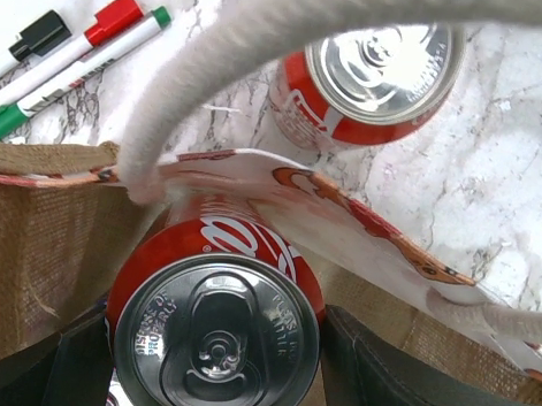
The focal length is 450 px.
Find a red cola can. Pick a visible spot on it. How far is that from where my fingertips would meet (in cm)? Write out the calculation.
Where the fingertips would meet: at (218, 316), depth ~ 14.9 cm
Red cola can: at (216, 306), depth ~ 11.8 cm
Ahead = object depth - fingertip depth = 11.8 - 14.9 = -3.1 cm
Right of the fingertips ~ 0.1 cm
Down from the fingertips ~ -0.6 cm
Total distance = sqrt(ahead**2 + right**2 + down**2) = sqrt((-3.1)**2 + 0.1**2 + (-0.6)**2) = 3.2 cm
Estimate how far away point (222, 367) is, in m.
0.121
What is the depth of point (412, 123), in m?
0.160
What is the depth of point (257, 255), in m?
0.118
